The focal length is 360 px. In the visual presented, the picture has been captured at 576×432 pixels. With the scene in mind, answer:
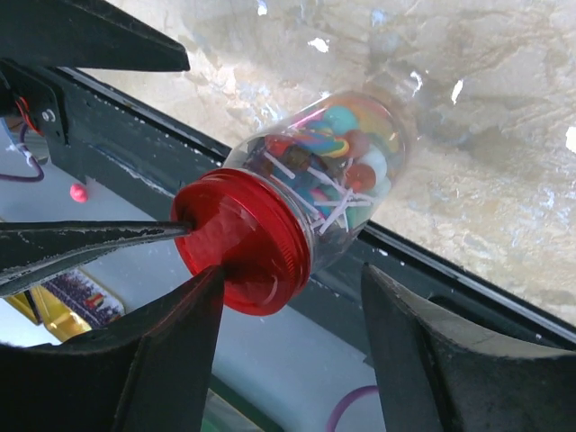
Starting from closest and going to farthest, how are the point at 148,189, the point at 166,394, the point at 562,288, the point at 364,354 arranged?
1. the point at 166,394
2. the point at 562,288
3. the point at 364,354
4. the point at 148,189

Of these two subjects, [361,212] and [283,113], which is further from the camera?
[283,113]

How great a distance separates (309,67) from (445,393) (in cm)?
21.0

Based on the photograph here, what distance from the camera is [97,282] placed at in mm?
556

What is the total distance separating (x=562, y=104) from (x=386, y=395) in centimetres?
16.6

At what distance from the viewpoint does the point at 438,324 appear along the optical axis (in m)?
0.088

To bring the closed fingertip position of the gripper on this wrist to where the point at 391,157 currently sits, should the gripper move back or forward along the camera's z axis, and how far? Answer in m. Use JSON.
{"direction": "forward", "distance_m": 0.051}

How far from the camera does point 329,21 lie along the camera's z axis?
20.6cm

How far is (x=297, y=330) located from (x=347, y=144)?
0.797ft

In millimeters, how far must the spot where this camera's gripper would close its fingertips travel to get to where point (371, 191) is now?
58

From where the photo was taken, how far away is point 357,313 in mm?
304

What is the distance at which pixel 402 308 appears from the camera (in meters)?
0.098

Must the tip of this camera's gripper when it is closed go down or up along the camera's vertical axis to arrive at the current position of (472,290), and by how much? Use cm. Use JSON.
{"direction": "down", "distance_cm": 3.0}

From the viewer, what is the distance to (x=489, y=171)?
20.3 cm

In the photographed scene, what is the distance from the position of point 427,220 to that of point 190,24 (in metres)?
0.219

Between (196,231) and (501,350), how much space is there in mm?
111

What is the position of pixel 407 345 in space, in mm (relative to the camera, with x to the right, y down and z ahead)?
(26, 29, 83)

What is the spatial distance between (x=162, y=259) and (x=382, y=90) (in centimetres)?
32.5

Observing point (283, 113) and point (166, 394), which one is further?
point (283, 113)

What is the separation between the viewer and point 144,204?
0.387 metres

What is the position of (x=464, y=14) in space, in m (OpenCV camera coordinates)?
(0.084, -0.102, 0.173)

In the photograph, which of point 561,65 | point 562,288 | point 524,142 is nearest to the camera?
point 561,65

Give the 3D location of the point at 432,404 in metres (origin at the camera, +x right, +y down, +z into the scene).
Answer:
(0.026, 0.034, 0.065)

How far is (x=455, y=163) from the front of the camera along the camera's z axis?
21.0cm

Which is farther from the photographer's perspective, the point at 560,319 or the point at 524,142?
the point at 560,319

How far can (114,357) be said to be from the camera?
0.053m

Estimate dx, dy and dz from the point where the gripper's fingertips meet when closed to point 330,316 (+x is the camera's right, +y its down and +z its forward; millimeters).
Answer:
(34, 68, 173)
